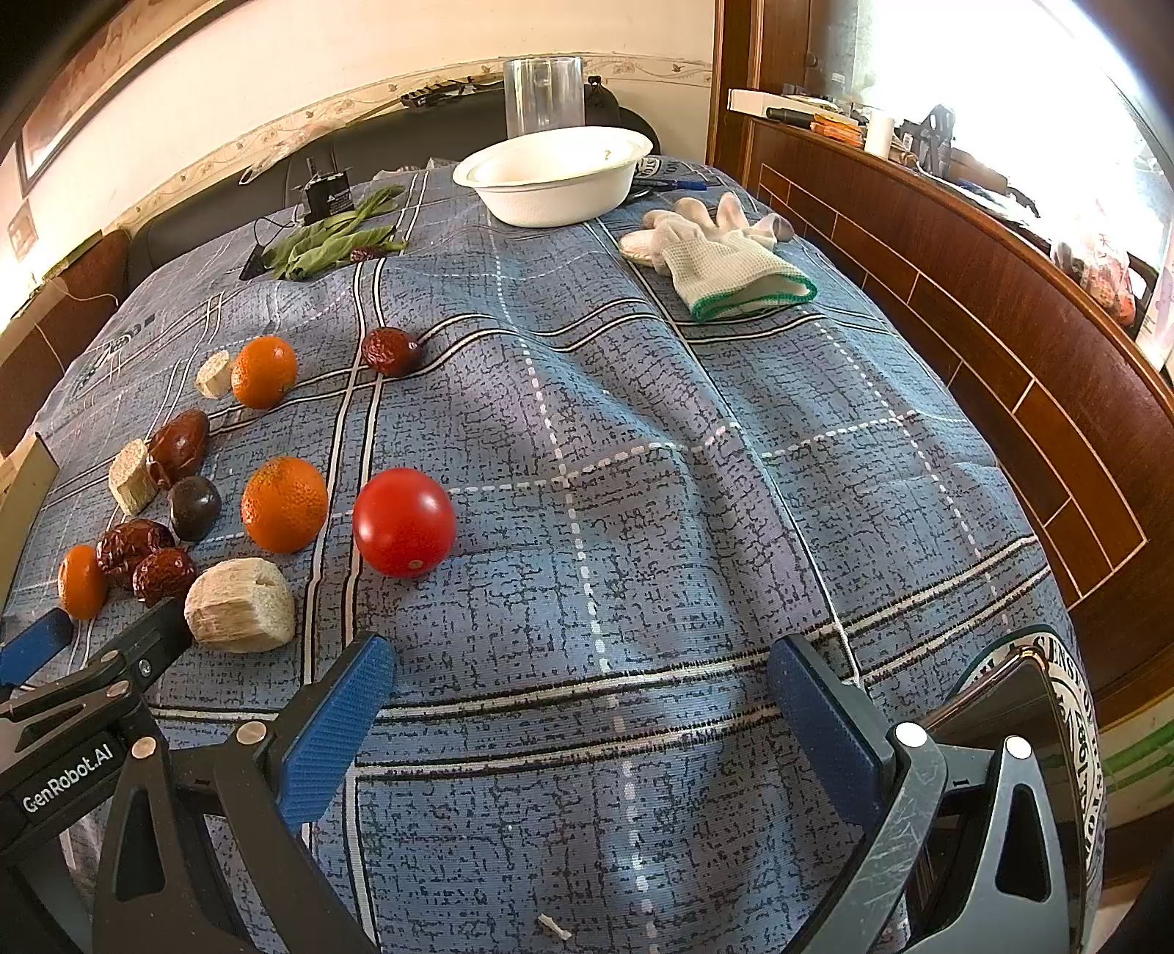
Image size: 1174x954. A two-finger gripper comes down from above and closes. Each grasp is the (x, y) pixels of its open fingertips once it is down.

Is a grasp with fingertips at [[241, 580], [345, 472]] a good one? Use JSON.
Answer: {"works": false, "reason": "blocked"}

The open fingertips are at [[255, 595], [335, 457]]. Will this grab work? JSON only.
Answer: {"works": false, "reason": "blocked"}

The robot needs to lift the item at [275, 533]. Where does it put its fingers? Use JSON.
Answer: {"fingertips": [[233, 547], [368, 494]]}

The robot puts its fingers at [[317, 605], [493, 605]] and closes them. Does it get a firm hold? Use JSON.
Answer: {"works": false, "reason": "misses"}

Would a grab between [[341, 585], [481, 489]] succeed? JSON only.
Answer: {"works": true}

